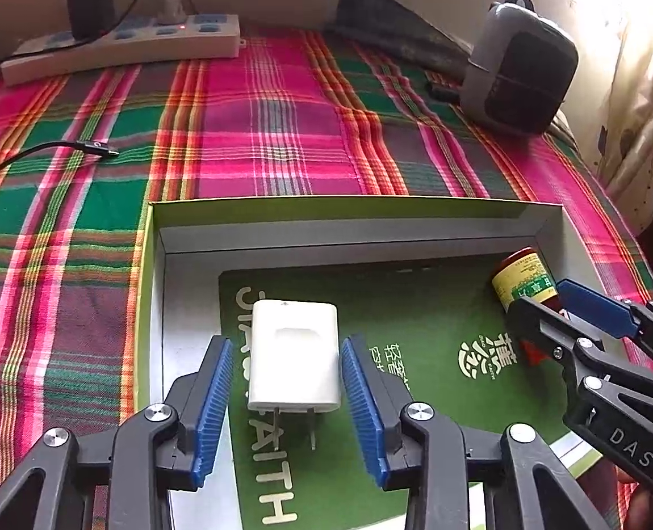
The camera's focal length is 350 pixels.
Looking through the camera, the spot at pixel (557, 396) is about 15.8 centimeters away.
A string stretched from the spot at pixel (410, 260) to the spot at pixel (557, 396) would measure 12.1 centimeters.
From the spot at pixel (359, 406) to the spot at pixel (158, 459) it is 5.4 centimeters.
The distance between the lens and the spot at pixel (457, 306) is 17.4 centimeters.
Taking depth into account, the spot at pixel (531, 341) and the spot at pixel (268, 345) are 12.1 centimeters apart.
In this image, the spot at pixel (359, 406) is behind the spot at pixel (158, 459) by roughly 2.8 centimeters.
